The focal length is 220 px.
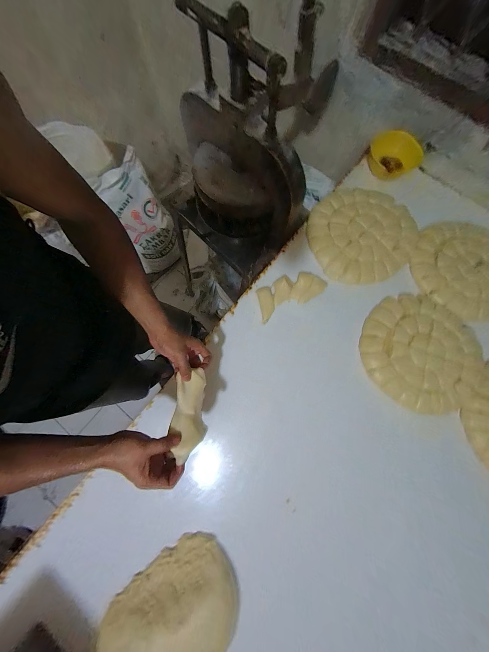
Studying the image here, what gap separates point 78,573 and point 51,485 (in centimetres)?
107.0

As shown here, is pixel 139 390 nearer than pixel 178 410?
No

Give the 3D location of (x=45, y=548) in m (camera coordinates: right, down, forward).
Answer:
(-0.567, 0.634, 0.615)

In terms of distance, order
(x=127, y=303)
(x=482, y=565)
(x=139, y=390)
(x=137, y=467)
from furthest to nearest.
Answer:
(x=139, y=390) > (x=482, y=565) > (x=127, y=303) > (x=137, y=467)

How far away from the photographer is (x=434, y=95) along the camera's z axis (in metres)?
0.624

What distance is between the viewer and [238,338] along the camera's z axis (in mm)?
633

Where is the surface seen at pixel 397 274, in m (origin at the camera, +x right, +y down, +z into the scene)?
(0.459, -0.156, 0.648)

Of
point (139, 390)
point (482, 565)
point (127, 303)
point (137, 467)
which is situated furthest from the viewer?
point (139, 390)

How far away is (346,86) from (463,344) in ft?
2.969

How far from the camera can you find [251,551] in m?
0.510

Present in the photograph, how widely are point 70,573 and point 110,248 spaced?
834 millimetres

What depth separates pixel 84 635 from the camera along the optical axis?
0.481 meters

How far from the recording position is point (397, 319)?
613mm

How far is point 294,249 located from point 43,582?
1.151 m

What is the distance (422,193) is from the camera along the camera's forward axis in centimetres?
77.8

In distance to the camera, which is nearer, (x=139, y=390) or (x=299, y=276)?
(x=299, y=276)

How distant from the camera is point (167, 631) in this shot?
1.463 feet

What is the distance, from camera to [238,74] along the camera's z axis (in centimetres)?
43.2

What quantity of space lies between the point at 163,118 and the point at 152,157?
0.269 meters

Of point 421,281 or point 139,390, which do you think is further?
point 139,390

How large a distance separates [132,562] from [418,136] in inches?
58.70

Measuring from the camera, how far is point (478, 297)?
620 millimetres

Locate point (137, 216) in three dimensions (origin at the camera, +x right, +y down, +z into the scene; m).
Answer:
(-0.554, -0.568, 1.115)
